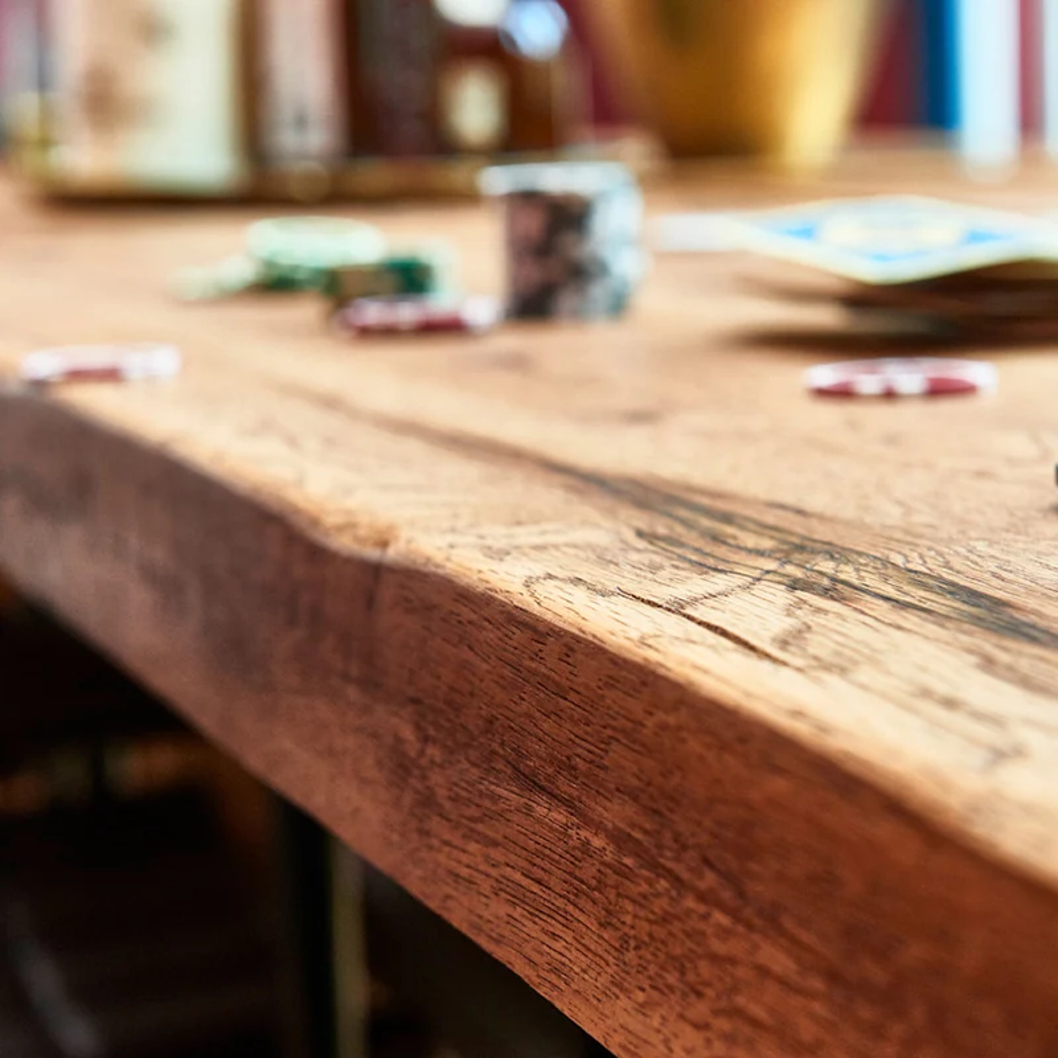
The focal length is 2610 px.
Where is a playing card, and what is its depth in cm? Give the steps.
Position in the image: (895, 236)
Endpoints: (732, 222), (1054, 241)
Span in the image = √((1054 - 732)² + (241 - 222)²) = 323 px
Real span ≈ 7.6 cm
Depth = focal length × real span / span in the image = 2610 × 7.6 / 323 = 61.4 cm
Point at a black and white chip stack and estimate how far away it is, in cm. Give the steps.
Position in the image: (569, 237)
Endpoints: (549, 163), (590, 319)
Span in the image = √((590 - 549)² + (319 - 163)²) = 161 px
Real span ≈ 4.1 cm
Depth = focal length × real span / span in the image = 2610 × 4.1 / 161 = 66.5 cm
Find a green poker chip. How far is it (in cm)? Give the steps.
Position in the image: (311, 249)
Endpoints: (250, 254), (385, 242)
Span in the image = √((385 - 250)² + (254 - 242)²) = 136 px
Real span ≈ 3.9 cm
Depth = focal length × real span / span in the image = 2610 × 3.9 / 136 = 74.8 cm
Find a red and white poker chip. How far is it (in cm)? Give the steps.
Position in the image: (902, 377)
Endpoints: (804, 378), (997, 376)
Span in the image = √((997 - 804)² + (378 - 376)²) = 193 px
Real span ≈ 3.9 cm
Depth = focal length × real span / span in the image = 2610 × 3.9 / 193 = 52.7 cm
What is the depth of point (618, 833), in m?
0.386
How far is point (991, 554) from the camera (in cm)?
41.1
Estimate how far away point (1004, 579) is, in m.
0.400
